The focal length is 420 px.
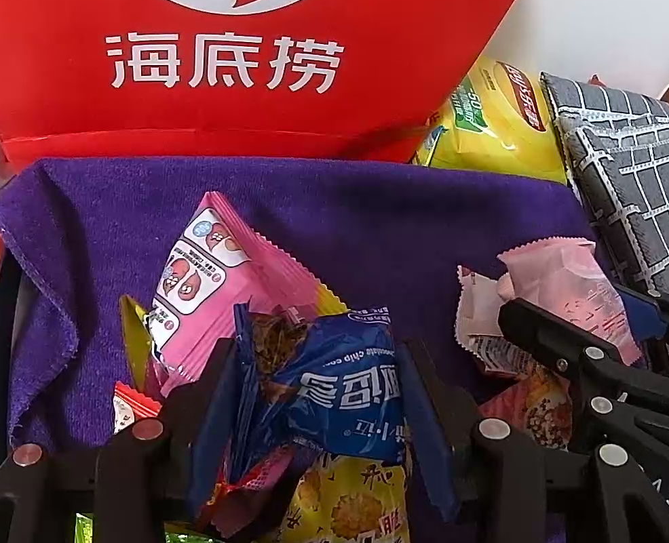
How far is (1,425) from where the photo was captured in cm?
11.5

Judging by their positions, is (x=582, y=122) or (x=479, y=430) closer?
(x=479, y=430)

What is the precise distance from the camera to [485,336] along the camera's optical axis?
0.657 ft

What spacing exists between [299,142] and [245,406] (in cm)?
13.4

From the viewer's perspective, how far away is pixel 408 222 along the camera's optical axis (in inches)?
9.06

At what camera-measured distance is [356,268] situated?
0.22 metres

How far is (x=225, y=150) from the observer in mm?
189

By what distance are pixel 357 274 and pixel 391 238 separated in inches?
1.14

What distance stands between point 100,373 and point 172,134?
0.11 metres

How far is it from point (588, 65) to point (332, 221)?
35.0cm

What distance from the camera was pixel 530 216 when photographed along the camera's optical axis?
0.25m

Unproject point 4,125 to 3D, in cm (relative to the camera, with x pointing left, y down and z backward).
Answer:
(15.2, -6.5, -13.8)

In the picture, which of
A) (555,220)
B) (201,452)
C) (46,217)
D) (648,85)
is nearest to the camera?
(201,452)

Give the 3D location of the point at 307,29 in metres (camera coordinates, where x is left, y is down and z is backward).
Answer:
(0.010, -0.091, -0.139)

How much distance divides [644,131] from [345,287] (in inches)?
13.10

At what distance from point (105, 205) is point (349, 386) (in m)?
0.15

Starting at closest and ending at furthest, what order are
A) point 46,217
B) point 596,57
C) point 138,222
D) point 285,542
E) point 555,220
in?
point 285,542 < point 46,217 < point 138,222 < point 555,220 < point 596,57

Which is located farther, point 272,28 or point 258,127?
point 258,127

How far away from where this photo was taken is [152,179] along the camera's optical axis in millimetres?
181

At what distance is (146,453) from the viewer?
68mm

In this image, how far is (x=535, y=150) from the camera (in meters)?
0.26

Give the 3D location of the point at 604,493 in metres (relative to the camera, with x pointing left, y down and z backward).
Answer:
(-0.049, 0.041, -0.056)

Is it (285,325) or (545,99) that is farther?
(545,99)
